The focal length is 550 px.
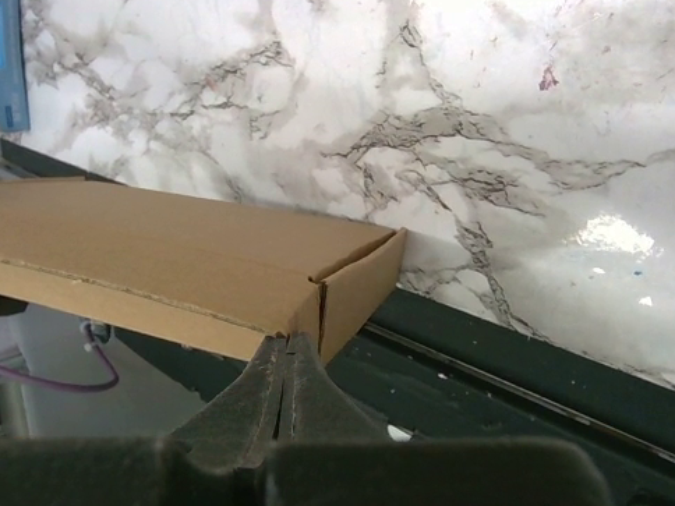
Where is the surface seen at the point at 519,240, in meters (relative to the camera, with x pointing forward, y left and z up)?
(0.241, -0.079, 0.005)

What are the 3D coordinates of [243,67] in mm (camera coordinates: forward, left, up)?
(334, 58, 113)

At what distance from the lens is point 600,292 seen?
0.733ft

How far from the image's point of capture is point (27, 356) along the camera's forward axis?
0.775 metres

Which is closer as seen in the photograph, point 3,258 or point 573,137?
point 3,258

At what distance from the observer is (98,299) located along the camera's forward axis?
18.1 centimetres

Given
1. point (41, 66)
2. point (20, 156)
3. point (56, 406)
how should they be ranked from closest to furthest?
point (41, 66), point (20, 156), point (56, 406)

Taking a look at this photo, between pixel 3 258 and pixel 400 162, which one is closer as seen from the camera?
pixel 3 258

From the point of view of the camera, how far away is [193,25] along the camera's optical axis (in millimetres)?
357

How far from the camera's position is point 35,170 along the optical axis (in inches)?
24.39

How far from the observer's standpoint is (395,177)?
10.93 inches

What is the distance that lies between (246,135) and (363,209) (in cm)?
10.1

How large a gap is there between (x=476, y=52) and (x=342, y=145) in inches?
3.41

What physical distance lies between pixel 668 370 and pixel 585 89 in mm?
112

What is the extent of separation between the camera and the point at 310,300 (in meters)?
0.172

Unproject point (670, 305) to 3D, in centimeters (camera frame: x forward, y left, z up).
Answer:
(20.8, -12.4, -2.0)

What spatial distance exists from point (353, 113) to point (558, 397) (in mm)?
170

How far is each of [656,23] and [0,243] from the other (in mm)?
244

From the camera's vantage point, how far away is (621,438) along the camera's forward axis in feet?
0.769

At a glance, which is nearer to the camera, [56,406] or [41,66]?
[41,66]

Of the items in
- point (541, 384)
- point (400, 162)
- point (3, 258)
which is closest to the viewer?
point (3, 258)

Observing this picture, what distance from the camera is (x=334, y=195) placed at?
1.011 ft

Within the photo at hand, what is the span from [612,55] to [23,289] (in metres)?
0.231
